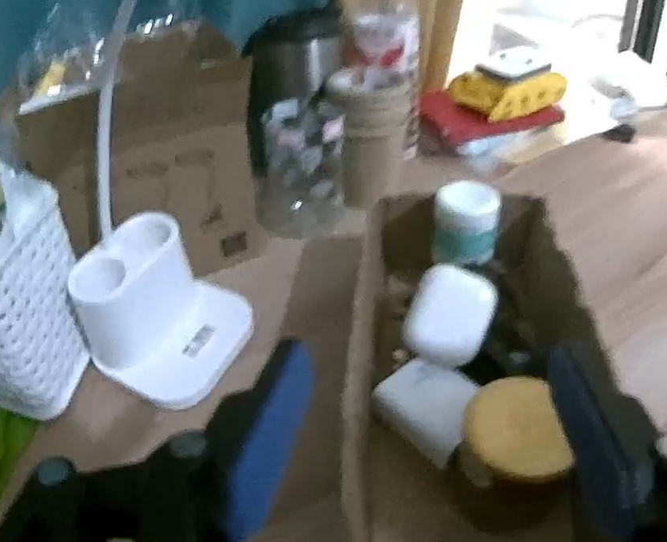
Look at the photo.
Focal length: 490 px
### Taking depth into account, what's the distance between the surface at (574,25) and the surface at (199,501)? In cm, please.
Looks like 262.2 centimetres.

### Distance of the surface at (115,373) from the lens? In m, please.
The camera is 0.296 metres from the surface at (115,373).

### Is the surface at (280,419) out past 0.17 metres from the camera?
Nope.

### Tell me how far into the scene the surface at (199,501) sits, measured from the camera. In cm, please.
About 7.2 centimetres from the camera.

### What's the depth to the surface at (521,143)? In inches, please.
20.8 inches or so.

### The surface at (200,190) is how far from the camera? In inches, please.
13.7 inches.

